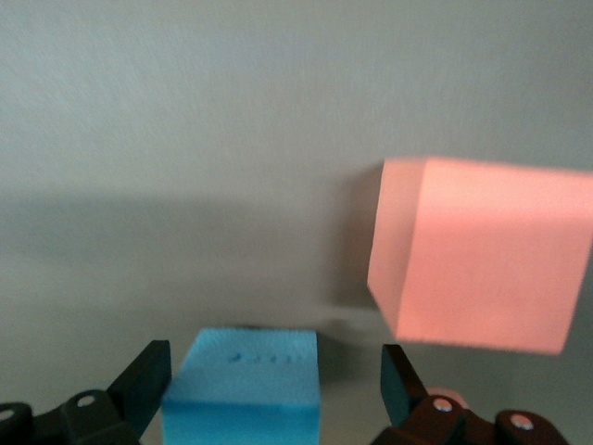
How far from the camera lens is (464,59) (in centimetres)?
16.3

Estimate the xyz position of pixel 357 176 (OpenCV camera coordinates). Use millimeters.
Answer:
(28, -24, 172)

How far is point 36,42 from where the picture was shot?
0.535 feet

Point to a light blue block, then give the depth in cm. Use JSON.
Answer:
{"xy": [243, 379], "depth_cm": 14.2}

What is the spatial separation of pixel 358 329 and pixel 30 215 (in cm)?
17.4

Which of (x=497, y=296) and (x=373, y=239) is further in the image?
(x=373, y=239)

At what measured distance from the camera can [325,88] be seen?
0.165m

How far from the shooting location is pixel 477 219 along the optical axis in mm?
115

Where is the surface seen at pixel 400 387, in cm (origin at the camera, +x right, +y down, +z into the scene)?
(3.4, 5.4, 12.1)

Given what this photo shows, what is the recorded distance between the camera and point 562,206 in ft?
0.372

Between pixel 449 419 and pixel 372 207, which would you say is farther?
pixel 372 207

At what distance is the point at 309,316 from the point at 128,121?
129 millimetres

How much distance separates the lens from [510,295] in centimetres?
11.9

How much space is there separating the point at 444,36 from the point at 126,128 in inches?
6.01

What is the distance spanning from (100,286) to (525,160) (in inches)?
8.62

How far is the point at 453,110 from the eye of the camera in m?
0.166

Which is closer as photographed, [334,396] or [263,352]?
[263,352]

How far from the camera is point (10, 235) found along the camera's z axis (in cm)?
17.8
